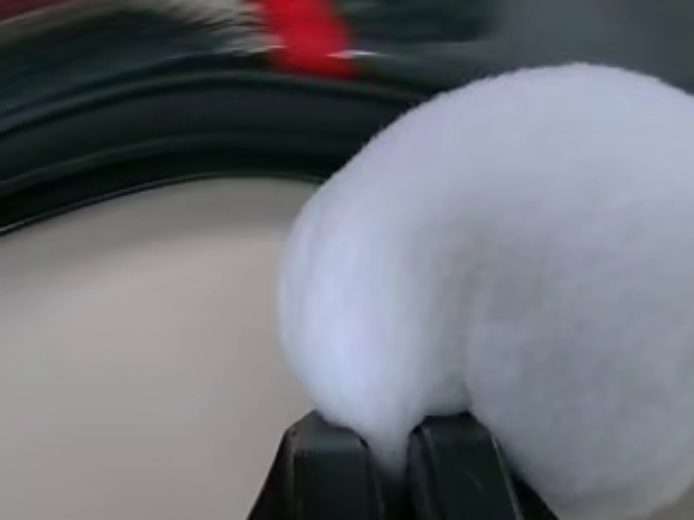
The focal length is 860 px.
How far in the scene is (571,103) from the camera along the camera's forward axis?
0.088 metres

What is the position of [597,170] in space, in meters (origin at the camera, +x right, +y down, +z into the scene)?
(0.023, -0.008, 0.083)

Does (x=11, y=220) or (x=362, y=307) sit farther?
(x=11, y=220)

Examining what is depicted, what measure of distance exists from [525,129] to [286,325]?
0.104 ft

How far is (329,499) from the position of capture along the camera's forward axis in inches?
2.79

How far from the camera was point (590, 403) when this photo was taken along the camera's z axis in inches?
3.28

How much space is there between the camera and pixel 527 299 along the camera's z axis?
0.265 ft

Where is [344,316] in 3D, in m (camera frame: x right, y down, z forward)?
(0.000, 0.005, 0.083)

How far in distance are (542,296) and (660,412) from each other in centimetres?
1.7

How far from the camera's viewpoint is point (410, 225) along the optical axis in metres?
0.083

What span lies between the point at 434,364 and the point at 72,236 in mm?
112

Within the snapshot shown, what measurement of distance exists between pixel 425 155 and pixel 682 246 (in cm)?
2.6

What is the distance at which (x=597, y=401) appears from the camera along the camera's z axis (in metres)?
0.083

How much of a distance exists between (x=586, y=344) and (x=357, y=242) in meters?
0.024

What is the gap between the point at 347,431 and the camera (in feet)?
0.263

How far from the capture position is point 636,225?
3.22 inches

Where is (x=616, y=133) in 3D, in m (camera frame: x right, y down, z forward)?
(0.026, -0.012, 0.085)

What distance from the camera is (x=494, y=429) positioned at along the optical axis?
0.264 feet
